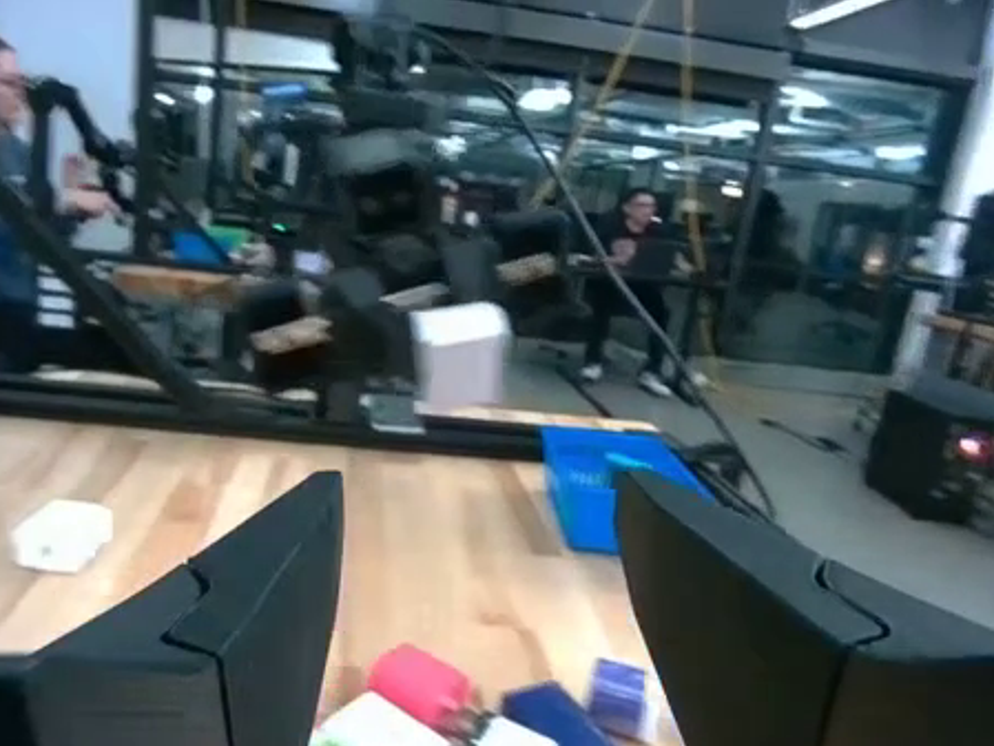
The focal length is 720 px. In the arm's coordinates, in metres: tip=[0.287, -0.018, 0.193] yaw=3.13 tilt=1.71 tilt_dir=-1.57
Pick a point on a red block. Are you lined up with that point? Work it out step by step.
Red block: at (415, 680)
Going straight down, the gripper lands: below the image
Offset right in the image ≈ -0.001 m
Offset up in the image ≈ 0.201 m
Image right, in the arm's axes = (cos(yaw), sin(yaw)) = (cos(3.13), sin(3.13)) = (-1.000, 0.012)
Image up, in the arm's axes = (-sin(yaw), cos(yaw)) = (-0.012, -1.000)
Move = offset right × image right + offset up × image up = -0.001 × (-1.000, 0.012) + 0.201 × (-0.012, -1.000) = (-0.001, -0.201) m
New position = tip + move = (0.287, -0.018) + (-0.001, -0.201) = (0.286, -0.219) m
Length of the move = √((-0.001)² + (-0.201)²) = 0.201 m
Lined up (within 0.02 m)? 0.201 ≥ 0.02, so no
